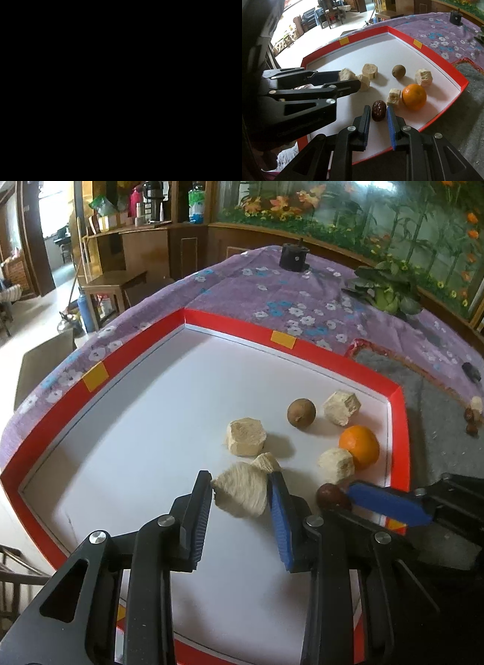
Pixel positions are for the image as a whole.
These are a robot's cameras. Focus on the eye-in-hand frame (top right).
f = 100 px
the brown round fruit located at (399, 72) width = 0.022 metres
